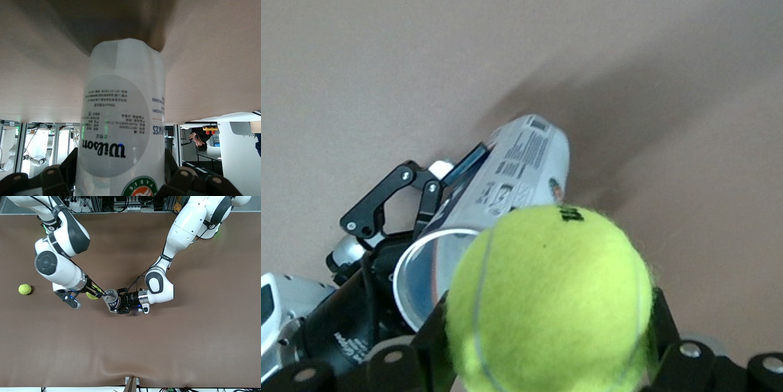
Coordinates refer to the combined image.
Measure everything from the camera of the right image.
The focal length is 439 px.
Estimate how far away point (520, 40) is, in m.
0.375
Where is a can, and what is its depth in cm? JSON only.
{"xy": [515, 171], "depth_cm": 26.9}
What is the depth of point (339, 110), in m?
0.402
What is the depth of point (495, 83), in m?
0.388
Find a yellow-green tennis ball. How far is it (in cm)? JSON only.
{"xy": [552, 309], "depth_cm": 11.8}
